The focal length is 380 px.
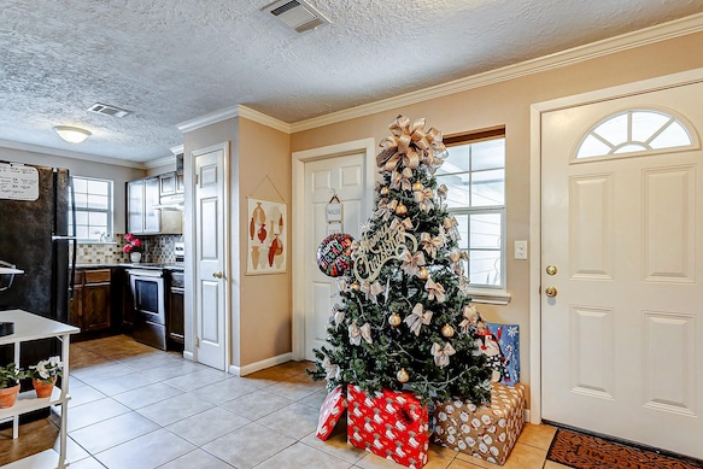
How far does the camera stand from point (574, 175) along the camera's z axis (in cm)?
241

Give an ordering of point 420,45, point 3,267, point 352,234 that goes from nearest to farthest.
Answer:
point 3,267, point 420,45, point 352,234

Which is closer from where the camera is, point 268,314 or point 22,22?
point 22,22

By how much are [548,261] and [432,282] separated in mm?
917

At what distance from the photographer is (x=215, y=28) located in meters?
2.16

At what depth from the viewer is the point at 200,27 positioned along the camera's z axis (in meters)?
2.14

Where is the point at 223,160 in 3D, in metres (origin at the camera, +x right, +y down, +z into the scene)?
(-1.19, -0.68, 3.48)

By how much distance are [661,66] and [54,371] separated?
11.8ft

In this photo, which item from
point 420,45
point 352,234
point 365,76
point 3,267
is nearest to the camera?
point 3,267

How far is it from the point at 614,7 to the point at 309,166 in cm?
259

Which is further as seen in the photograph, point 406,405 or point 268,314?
point 268,314

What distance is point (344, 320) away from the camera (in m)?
2.34

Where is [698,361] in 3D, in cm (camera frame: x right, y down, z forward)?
(186, 68, 206)

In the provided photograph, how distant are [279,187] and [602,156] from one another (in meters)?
2.66

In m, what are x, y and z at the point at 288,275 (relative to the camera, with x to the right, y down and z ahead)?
(-0.64, 0.42, 3.84)

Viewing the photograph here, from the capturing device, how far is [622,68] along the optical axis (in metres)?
2.29

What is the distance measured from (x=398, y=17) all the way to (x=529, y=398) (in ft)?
8.14

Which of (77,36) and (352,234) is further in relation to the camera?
(352,234)

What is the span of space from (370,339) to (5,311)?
6.97 feet

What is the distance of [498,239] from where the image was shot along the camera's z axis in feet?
9.10

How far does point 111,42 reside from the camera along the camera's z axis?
90.2 inches

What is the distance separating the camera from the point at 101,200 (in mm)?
5474

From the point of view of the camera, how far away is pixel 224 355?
3.43 m
